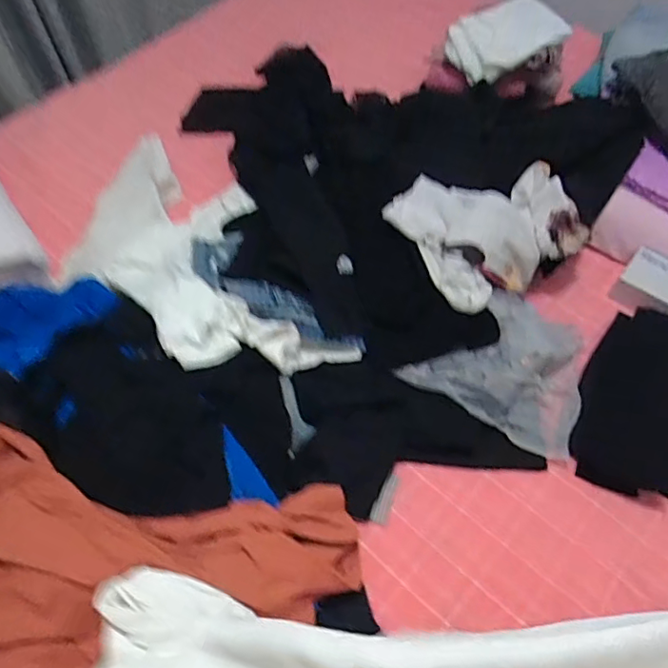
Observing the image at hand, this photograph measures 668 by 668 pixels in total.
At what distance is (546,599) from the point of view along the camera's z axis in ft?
2.68

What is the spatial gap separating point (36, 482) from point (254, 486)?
1.032ft

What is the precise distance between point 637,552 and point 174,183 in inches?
48.09

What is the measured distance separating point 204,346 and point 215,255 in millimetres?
323

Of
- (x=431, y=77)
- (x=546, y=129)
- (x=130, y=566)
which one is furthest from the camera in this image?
(x=431, y=77)

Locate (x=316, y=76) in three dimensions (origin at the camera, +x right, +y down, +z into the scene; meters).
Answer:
(-0.049, -0.702, 1.479)

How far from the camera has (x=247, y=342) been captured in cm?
89.0

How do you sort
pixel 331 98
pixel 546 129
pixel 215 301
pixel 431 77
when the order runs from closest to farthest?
pixel 215 301
pixel 546 129
pixel 331 98
pixel 431 77

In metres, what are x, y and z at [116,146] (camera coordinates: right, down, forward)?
(-0.596, -0.514, 1.466)

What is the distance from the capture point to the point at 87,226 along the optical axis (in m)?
1.25

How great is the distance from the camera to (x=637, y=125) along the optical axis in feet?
3.85

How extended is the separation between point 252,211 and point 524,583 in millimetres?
929

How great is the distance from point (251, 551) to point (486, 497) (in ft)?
1.34

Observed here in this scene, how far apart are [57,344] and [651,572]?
1.01 meters

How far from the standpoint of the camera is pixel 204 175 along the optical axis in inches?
54.50

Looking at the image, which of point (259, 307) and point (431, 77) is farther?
point (431, 77)

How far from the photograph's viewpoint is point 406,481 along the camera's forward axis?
921 mm

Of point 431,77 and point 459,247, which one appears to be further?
point 431,77

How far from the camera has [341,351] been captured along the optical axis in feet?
3.21

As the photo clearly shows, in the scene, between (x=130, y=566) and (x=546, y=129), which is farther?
(x=546, y=129)

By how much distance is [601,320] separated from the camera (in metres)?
1.08

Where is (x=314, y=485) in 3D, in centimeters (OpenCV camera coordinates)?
(-3.0, 22.7, 80.6)

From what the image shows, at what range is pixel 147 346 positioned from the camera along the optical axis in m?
0.85
